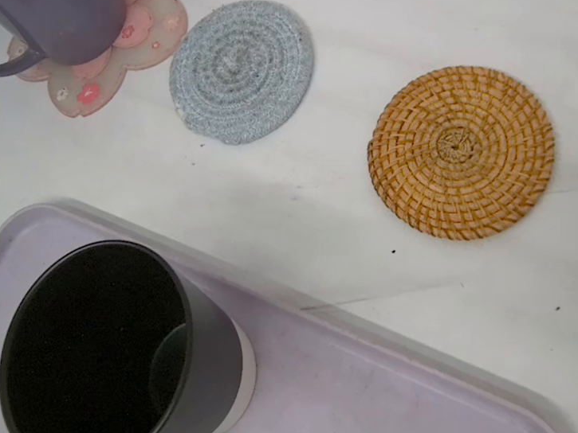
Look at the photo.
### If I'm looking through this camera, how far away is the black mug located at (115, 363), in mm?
~291 mm

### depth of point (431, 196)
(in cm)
~31.0 cm

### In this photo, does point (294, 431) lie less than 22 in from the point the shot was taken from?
Yes

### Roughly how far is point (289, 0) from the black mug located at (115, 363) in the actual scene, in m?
~0.262 m

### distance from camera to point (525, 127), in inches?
~12.1 in

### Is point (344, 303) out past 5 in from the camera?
Yes

